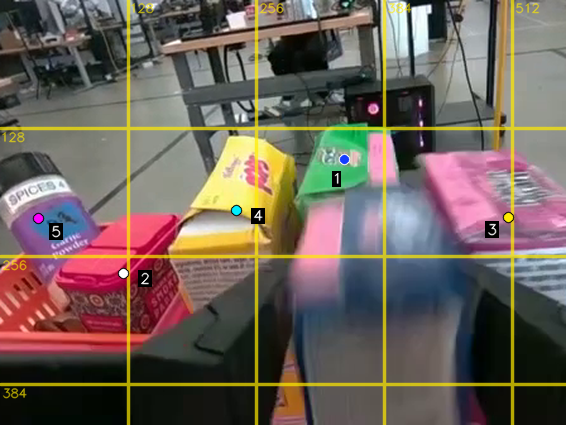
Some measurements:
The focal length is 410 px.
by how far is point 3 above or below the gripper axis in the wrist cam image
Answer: 5 mm up
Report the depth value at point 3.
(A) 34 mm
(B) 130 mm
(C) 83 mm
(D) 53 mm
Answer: B
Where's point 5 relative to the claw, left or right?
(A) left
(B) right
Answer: A
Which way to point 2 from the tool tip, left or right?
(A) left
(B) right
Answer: A
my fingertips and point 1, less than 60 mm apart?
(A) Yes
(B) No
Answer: B
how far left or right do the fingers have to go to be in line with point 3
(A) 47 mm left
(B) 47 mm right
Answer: B
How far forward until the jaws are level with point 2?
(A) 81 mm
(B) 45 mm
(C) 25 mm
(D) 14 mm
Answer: A
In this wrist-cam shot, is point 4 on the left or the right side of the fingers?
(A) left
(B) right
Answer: A
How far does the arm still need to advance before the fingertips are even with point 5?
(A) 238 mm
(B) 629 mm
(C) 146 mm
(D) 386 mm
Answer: C
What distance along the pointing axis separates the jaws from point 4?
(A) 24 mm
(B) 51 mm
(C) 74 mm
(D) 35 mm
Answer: D
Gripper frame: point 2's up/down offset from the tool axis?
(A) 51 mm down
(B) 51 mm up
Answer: A
